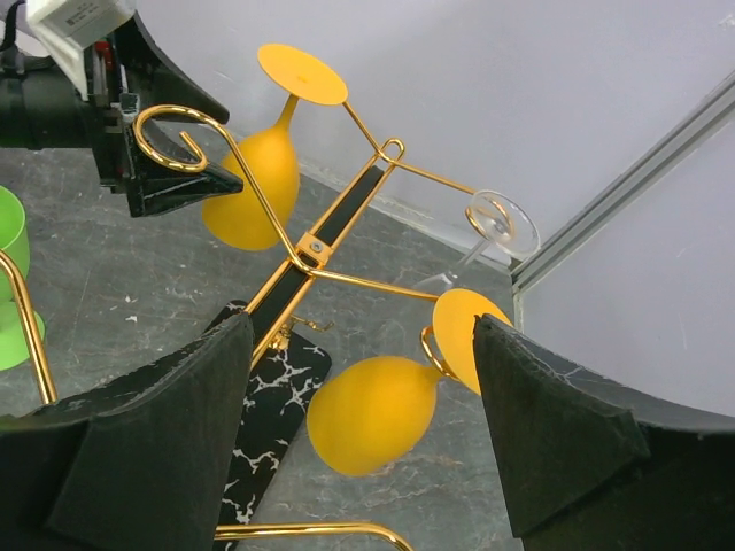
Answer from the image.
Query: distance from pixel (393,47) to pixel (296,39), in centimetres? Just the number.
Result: 12.8
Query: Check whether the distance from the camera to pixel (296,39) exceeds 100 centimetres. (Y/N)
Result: N
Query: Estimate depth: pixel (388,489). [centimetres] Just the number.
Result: 48.5
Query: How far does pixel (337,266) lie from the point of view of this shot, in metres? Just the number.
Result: 0.641
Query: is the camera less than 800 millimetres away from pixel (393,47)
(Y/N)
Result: Y
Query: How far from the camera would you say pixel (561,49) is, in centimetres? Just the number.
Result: 55.0
